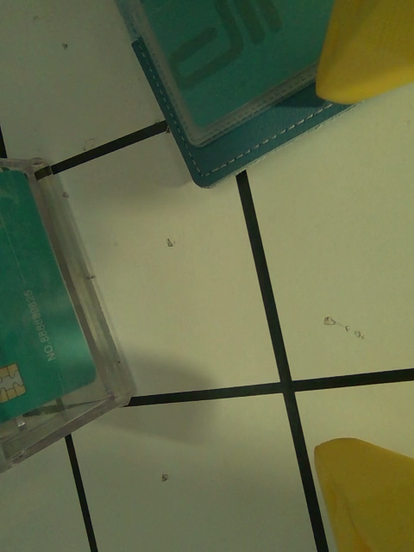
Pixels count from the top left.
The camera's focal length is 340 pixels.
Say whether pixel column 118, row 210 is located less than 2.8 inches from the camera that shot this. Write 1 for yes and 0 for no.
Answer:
0
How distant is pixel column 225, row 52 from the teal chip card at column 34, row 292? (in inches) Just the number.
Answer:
4.1
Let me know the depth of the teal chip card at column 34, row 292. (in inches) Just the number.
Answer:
4.9
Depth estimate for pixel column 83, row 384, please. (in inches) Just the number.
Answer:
5.0
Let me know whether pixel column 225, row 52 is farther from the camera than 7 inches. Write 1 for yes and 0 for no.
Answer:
0
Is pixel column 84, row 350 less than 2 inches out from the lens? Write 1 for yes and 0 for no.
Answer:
0
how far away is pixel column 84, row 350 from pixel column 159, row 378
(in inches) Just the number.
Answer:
1.2
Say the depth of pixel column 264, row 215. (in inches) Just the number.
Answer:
4.5
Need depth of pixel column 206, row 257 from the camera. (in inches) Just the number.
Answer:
4.8
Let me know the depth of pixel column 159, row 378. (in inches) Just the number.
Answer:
5.2
